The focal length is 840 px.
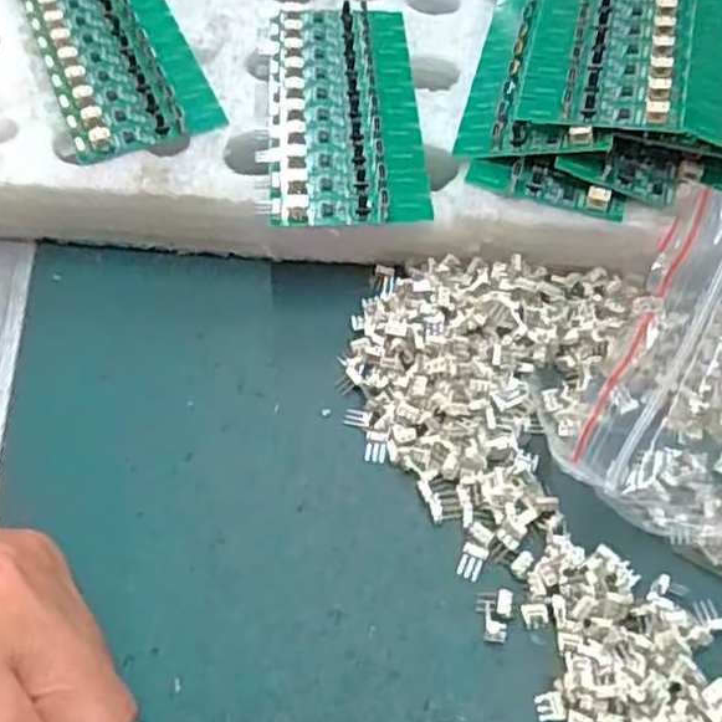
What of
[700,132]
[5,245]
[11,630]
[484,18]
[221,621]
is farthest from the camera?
[484,18]

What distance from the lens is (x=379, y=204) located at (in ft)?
1.046

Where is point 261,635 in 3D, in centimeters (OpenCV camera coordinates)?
(-3.1, 8.5, 26.3)

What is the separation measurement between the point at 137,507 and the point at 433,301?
0.132 m

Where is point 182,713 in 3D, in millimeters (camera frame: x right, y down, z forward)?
(-53, 103, 250)

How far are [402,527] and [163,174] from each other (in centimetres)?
16.6

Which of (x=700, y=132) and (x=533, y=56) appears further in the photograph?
(x=533, y=56)

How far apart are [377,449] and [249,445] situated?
1.80 inches

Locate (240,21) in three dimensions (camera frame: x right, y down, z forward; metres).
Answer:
(-0.057, -0.160, 0.392)

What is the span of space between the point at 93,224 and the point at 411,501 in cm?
17.2

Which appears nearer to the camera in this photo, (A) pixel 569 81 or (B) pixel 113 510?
(B) pixel 113 510

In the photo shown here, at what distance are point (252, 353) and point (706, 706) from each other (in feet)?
0.620

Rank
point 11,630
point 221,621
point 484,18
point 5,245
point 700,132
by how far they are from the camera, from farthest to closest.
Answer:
point 484,18
point 5,245
point 700,132
point 221,621
point 11,630

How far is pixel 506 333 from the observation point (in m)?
0.314

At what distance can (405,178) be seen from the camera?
0.331 meters

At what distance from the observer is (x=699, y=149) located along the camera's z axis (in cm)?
32.2

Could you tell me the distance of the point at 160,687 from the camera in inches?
10.00

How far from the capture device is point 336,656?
25.9 cm

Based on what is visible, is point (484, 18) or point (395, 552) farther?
point (484, 18)

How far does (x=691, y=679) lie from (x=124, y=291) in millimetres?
249

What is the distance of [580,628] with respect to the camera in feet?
0.851

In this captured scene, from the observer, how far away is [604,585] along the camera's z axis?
0.868ft

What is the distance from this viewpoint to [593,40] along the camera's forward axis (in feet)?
1.122
